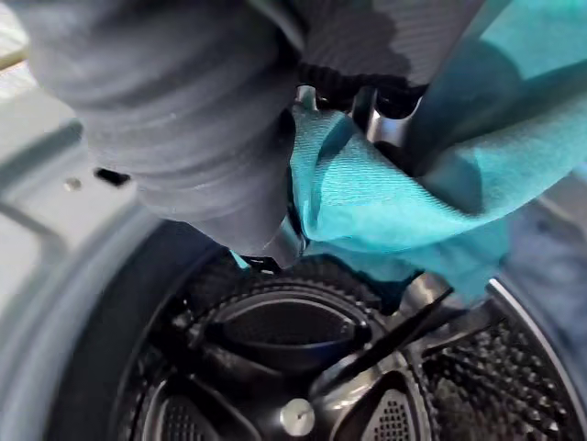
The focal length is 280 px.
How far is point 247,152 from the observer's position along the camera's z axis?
69 mm

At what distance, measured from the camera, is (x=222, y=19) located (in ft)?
0.15

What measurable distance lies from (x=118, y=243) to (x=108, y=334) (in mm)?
54

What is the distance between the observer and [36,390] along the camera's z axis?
0.416ft

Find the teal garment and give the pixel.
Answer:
[385,192]

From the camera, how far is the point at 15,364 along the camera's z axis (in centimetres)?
12.7

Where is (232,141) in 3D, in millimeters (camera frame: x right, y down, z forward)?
(-12, -21, 65)

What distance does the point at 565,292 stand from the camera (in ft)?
0.59

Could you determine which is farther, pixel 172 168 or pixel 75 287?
pixel 75 287

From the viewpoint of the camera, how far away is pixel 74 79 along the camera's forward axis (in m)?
0.05

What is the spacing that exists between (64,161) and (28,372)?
0.441 ft

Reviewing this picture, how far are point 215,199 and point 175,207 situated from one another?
1.4 cm

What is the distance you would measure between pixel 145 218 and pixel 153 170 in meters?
0.13

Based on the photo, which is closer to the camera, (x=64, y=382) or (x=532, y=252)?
(x=64, y=382)

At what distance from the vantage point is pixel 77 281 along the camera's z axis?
6.02 inches

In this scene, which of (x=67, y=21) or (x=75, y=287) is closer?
(x=67, y=21)

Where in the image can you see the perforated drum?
(303, 367)

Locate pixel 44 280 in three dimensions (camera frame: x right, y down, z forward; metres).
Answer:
(-0.129, 0.026, 0.147)

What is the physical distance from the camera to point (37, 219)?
16.4 cm
